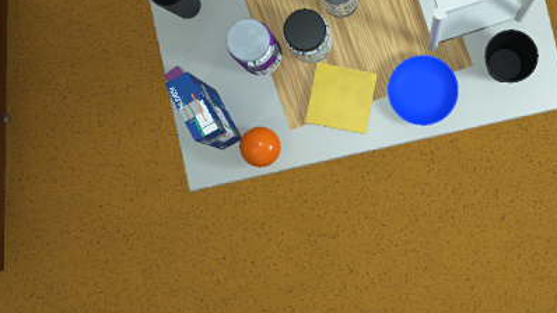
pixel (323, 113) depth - 1.27 m
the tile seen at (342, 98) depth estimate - 1.27 m
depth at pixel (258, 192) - 2.18 m
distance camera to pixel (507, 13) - 1.23 m
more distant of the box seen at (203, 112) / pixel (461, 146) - pixel (461, 146)
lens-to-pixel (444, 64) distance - 1.23 m
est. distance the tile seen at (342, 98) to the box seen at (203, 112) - 0.26 m
